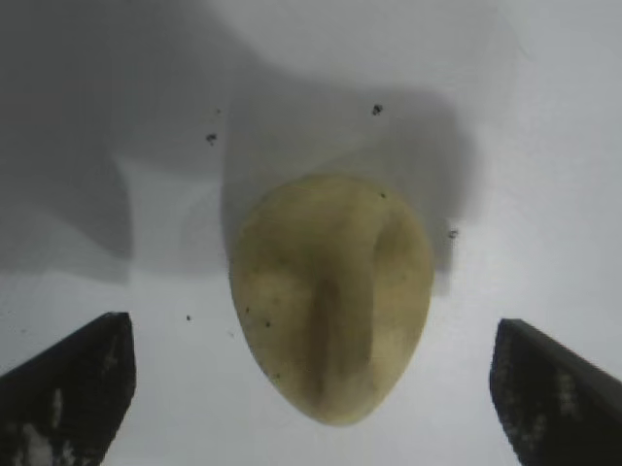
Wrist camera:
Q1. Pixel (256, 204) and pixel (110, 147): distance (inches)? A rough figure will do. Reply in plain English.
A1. From pixel (256, 204) to pixel (110, 147) it is 2 inches.

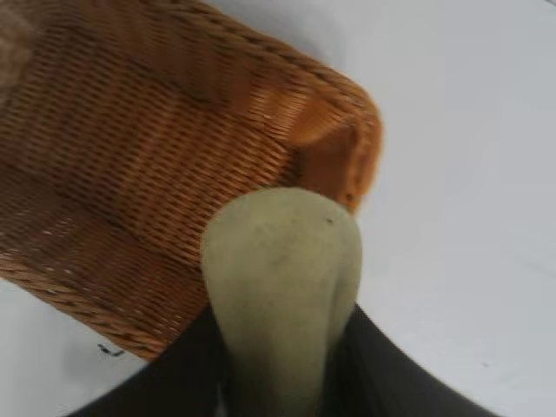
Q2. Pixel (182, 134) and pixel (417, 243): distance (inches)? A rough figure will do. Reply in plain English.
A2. From pixel (182, 134) to pixel (417, 243) it is 7 inches.

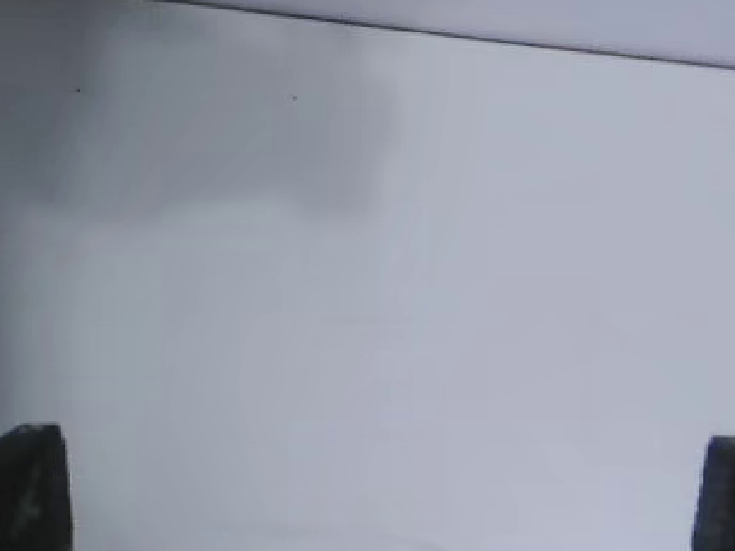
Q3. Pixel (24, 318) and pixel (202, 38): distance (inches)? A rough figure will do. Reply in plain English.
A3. From pixel (24, 318) to pixel (202, 38) it is 4 inches.

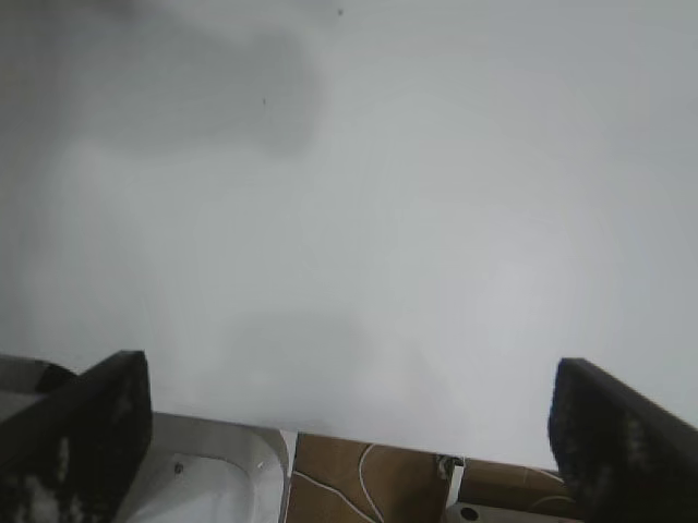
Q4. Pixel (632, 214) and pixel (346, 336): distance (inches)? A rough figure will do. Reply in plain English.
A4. From pixel (632, 214) to pixel (346, 336) it is 7 inches.

